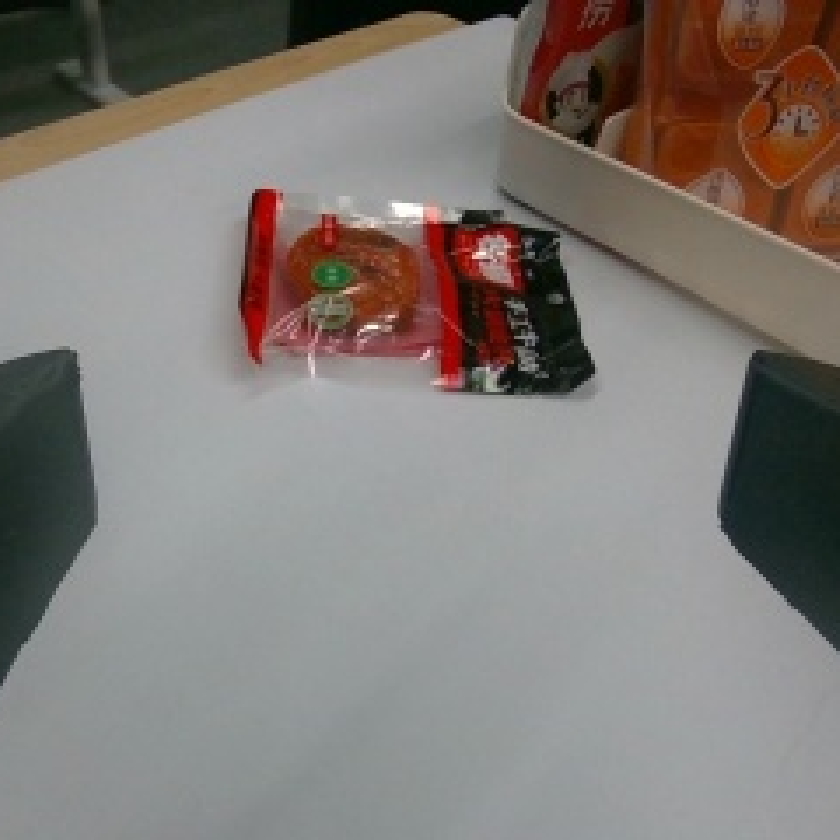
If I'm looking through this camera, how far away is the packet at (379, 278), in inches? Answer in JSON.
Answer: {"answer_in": 13}
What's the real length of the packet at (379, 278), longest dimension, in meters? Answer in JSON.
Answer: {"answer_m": 0.15}
